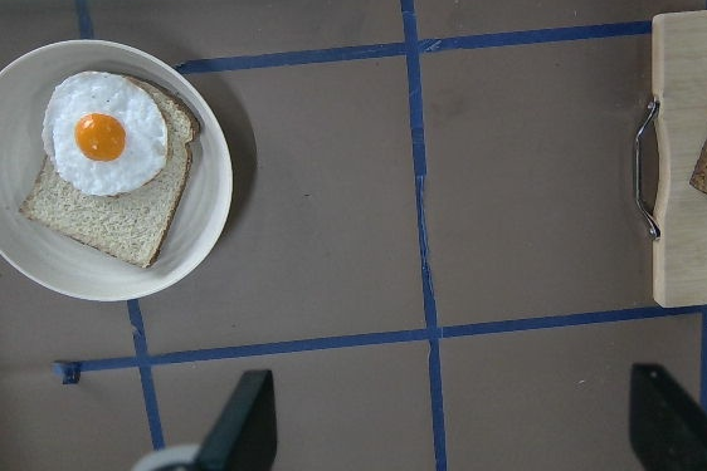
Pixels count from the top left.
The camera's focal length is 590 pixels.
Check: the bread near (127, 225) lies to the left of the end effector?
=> yes
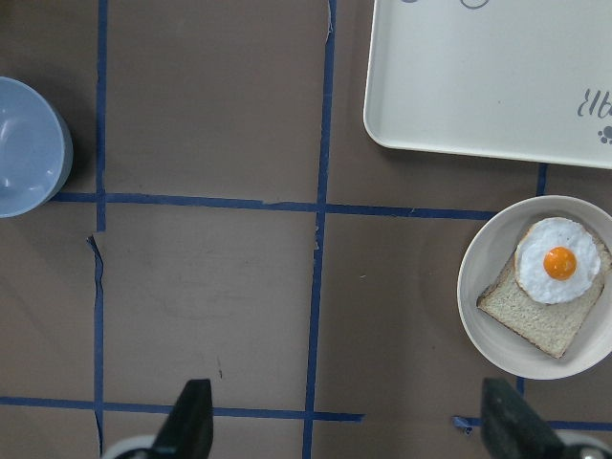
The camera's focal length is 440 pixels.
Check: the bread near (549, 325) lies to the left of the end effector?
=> no
